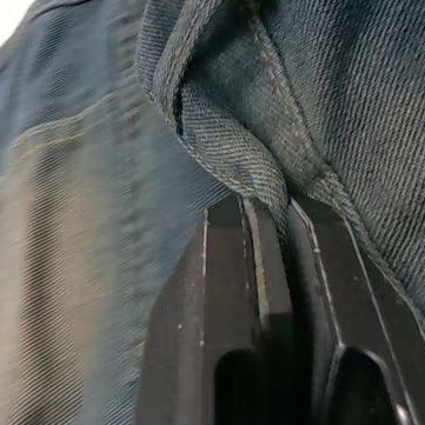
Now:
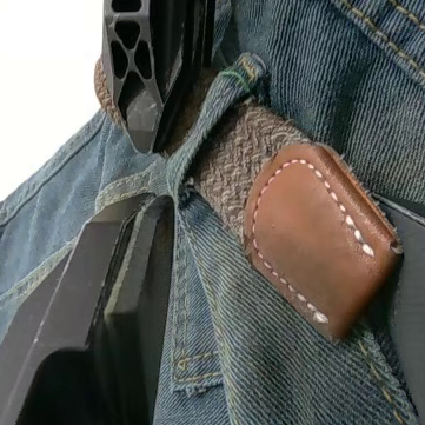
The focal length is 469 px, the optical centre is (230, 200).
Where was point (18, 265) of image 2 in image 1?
out of view
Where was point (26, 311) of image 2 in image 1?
on the gripper
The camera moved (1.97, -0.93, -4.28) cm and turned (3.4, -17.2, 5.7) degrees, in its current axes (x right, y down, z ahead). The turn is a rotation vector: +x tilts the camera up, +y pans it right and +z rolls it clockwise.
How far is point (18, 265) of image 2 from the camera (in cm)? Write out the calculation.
In image 1: out of view, so can't triangulate
Estimated depth ≈ 28.7 cm
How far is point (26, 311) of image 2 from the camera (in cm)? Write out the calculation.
In image 1: it moves with the camera, so can't triangulate
Estimated depth ≈ 6.2 cm
